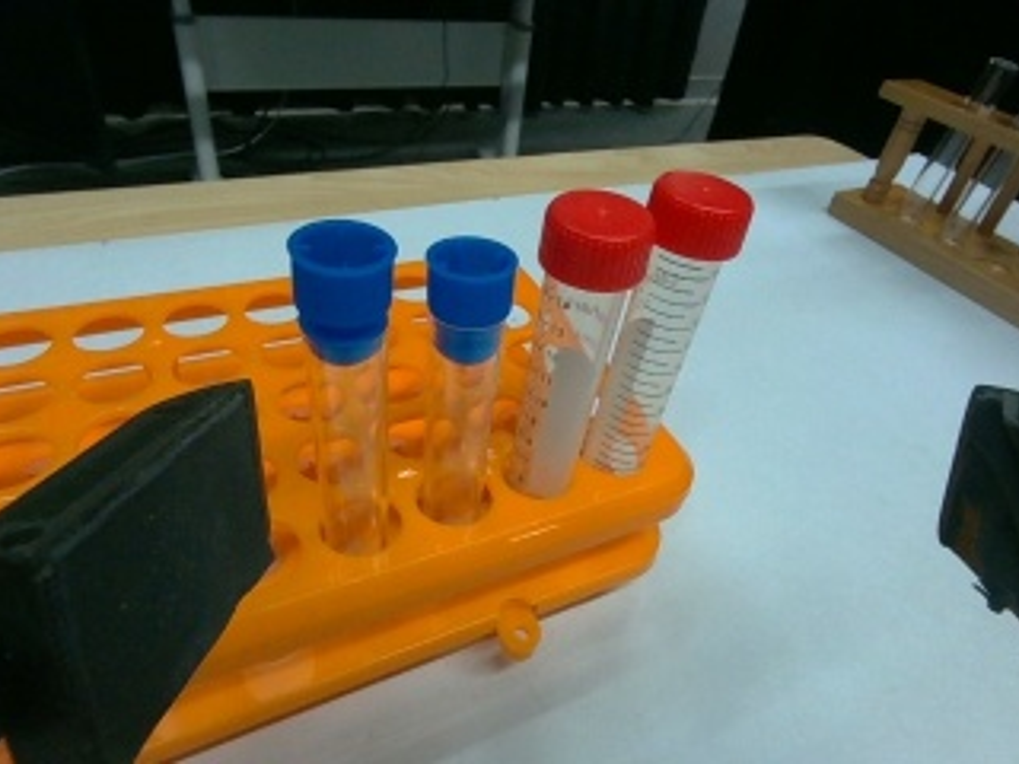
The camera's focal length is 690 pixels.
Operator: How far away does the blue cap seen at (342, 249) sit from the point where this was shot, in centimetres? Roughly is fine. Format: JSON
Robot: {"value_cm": 11}
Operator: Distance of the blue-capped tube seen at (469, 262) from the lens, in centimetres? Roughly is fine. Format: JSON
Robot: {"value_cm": 12}
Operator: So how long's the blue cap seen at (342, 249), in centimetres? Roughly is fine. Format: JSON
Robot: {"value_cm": 2}
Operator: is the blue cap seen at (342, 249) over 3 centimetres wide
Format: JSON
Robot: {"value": false}
